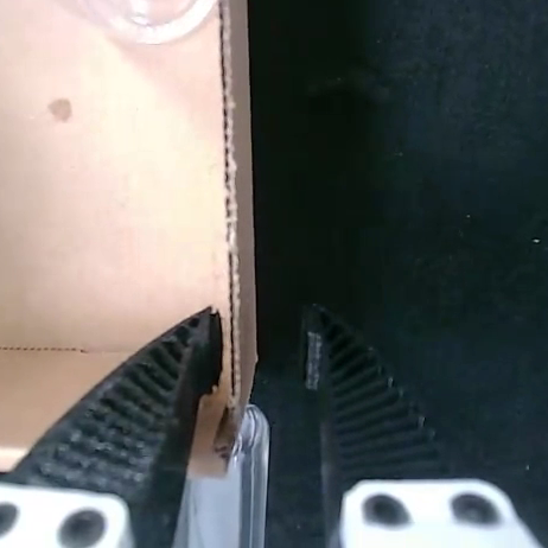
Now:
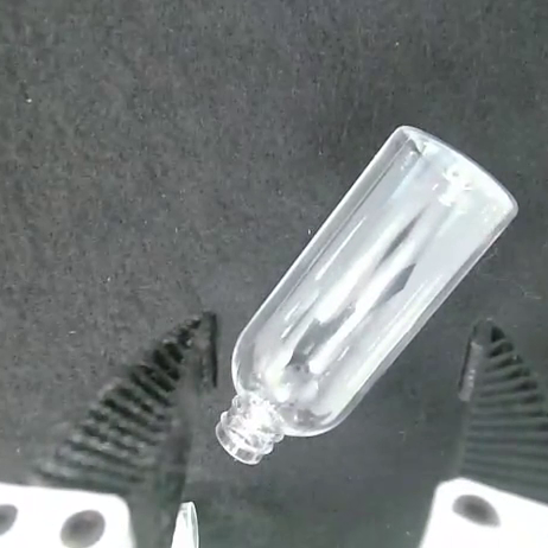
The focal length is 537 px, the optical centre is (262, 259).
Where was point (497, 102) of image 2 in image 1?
out of view
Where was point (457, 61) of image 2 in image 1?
out of view
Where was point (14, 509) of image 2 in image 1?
on the gripper
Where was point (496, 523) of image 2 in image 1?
on the gripper
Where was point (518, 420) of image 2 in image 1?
on the gripper
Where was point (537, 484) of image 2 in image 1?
on the gripper
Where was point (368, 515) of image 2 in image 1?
out of view
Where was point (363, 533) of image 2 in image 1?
out of view
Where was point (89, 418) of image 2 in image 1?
on the gripper
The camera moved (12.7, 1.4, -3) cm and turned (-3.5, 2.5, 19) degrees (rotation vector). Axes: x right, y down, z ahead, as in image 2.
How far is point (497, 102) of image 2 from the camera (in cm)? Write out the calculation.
In image 1: out of view, so can't triangulate
Depth: about 16.8 cm
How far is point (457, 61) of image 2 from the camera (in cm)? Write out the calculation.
In image 1: out of view, so can't triangulate
Depth: about 16.6 cm
